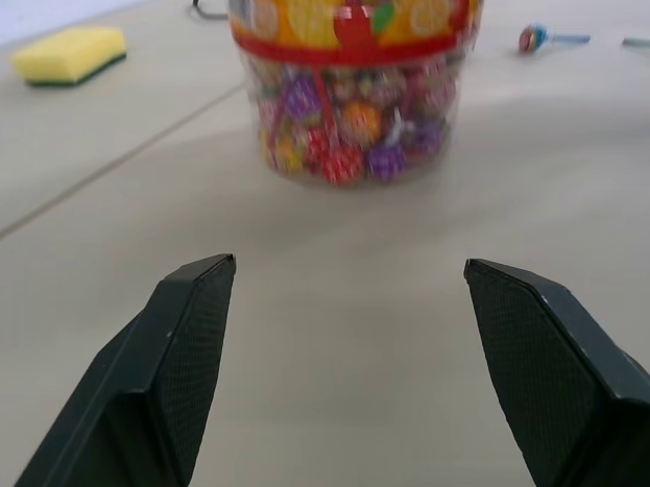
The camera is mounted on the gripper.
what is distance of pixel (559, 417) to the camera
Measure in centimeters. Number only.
6.5
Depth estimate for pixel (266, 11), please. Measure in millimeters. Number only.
202
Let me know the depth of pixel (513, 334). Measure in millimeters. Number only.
80
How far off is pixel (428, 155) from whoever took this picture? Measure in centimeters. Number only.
23.9
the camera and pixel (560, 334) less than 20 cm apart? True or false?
True
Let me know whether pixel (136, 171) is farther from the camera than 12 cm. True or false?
True
